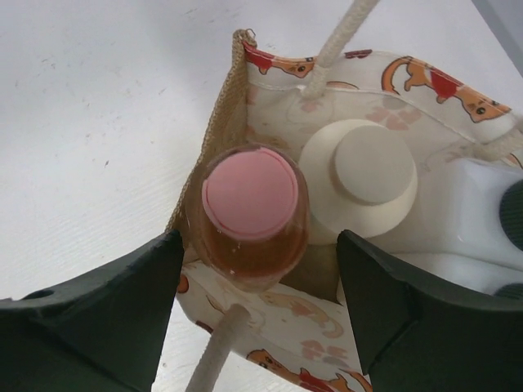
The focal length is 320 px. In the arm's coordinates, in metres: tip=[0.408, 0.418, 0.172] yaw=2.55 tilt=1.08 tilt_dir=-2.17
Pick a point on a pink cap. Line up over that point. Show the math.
Pink cap: pixel (249, 204)
Going straight down, the gripper lands at: (259, 235)
Gap right in the image ≈ -0.004 m
Gap up in the image ≈ 0.006 m
Image right, in the arm's axes = (cos(yaw), sin(yaw)) = (cos(2.55), sin(2.55)) = (-0.830, 0.558)
Image up, in the arm's axes = (-sin(yaw), cos(yaw)) = (-0.558, -0.830)
Move = gap right × image right + gap up × image up = -0.004 × (-0.830, 0.558) + 0.006 × (-0.558, -0.830) = (0.000, -0.007) m
Target = tip + move = (0.408, 0.418) + (0.000, -0.007) = (0.408, 0.411) m
Distance to move = √(0.000² + (-0.007)²) = 0.007 m
Lined up before moving (within 0.02 m)? 0.007 < 0.02, so yes
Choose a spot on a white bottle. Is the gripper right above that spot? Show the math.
White bottle: pixel (466, 220)
Going straight down, the gripper lands at: (259, 235)
Gap right in the image ≈ 0.090 m
Gap up in the image ≈ 0.006 m
Image right, in the arm's axes = (cos(yaw), sin(yaw)) = (cos(2.55), sin(2.55)) = (-0.830, 0.558)
Image up, in the arm's axes = (-sin(yaw), cos(yaw)) = (-0.558, -0.830)
Move = gap right × image right + gap up × image up = 0.090 × (-0.830, 0.558) + 0.006 × (-0.558, -0.830) = (-0.078, 0.045) m
Target = tip + move = (0.408, 0.418) + (-0.078, 0.045) = (0.330, 0.463) m
Distance to move = √((-0.078)² + 0.045²) = 0.090 m
Lined up (within 0.02 m)? 0.090 ≥ 0.02, so no
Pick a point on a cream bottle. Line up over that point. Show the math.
Cream bottle: pixel (359, 175)
Going straight down, the gripper lands at: (259, 235)
Gap right in the image ≈ 0.047 m
Gap up in the image ≈ 0.028 m
Image right, in the arm's axes = (cos(yaw), sin(yaw)) = (cos(2.55), sin(2.55)) = (-0.830, 0.558)
Image up, in the arm's axes = (-sin(yaw), cos(yaw)) = (-0.558, -0.830)
Move = gap right × image right + gap up × image up = 0.047 × (-0.830, 0.558) + 0.028 × (-0.558, -0.830) = (-0.055, 0.003) m
Target = tip + move = (0.408, 0.418) + (-0.055, 0.003) = (0.353, 0.421) m
Distance to move = √((-0.055)² + 0.003²) = 0.055 m
Lined up before moving (within 0.02 m)? 0.055 ≥ 0.02, so no
